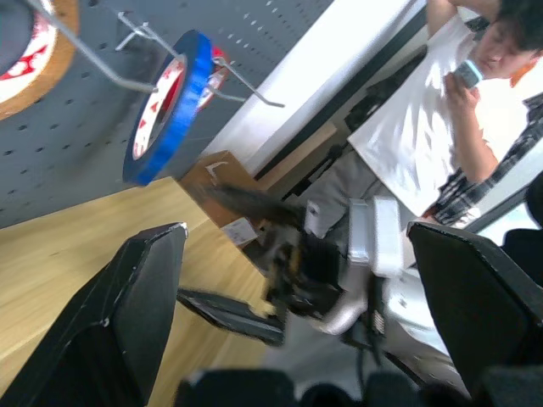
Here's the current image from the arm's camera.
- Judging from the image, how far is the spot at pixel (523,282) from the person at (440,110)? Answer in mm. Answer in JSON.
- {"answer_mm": 981}
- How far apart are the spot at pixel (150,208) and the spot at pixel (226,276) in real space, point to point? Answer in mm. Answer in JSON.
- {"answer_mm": 145}
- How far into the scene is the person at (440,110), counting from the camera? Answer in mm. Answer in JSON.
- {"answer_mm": 914}
